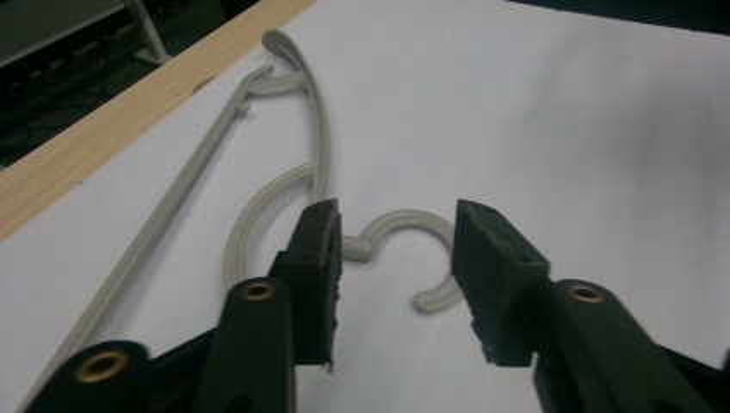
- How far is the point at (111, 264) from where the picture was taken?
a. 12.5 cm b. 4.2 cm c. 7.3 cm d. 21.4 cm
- d
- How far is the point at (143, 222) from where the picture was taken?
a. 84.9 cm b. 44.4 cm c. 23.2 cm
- c
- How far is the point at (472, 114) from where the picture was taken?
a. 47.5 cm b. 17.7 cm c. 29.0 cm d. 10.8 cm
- c
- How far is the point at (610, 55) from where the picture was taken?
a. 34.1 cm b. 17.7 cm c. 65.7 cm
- a
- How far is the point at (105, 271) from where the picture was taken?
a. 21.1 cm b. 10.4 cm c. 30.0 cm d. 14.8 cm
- a
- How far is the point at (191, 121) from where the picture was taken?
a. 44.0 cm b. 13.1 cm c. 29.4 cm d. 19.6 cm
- c
